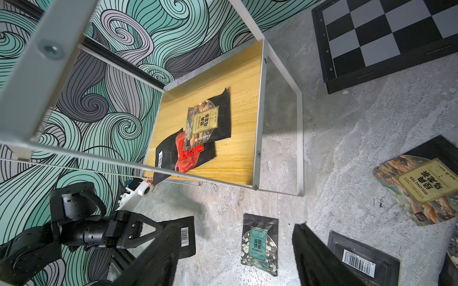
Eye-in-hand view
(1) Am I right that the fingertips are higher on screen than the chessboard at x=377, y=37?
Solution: No.
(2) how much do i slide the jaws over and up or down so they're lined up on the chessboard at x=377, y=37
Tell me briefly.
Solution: 22.3 centimeters right and 11.1 centimeters up, roughly.
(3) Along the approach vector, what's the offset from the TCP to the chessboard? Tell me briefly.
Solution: Around 23.1 centimeters to go.
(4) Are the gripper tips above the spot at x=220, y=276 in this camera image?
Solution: Yes.
